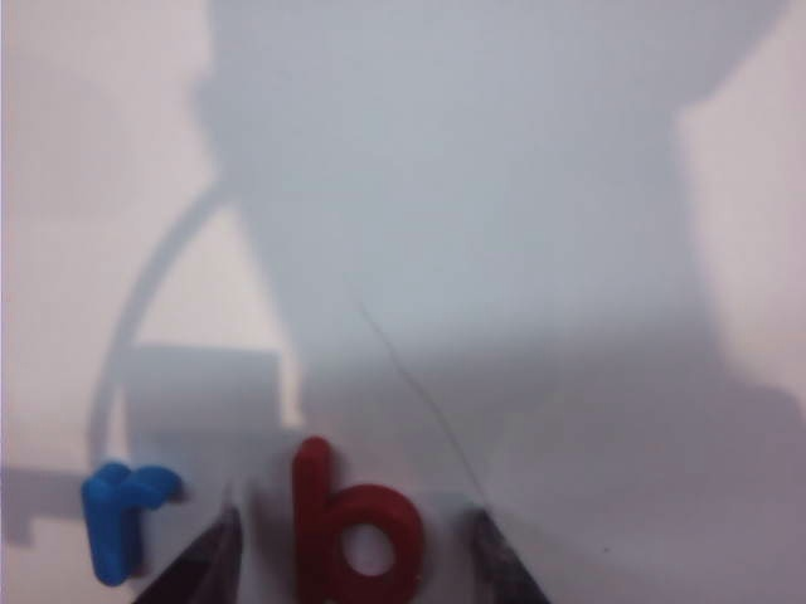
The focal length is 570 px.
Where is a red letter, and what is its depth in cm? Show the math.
Position in the image: (323, 515)
Endpoints: (295, 520), (420, 520)
Apparent size = 420 − 295 = 125 px
Actual size ≈ 2.2 cm
Depth = focal length × actual size / apparent size = 570 × 2.2 / 125 = 10.0 cm
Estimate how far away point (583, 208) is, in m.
0.09
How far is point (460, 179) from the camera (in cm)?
8.9
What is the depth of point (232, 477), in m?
0.11
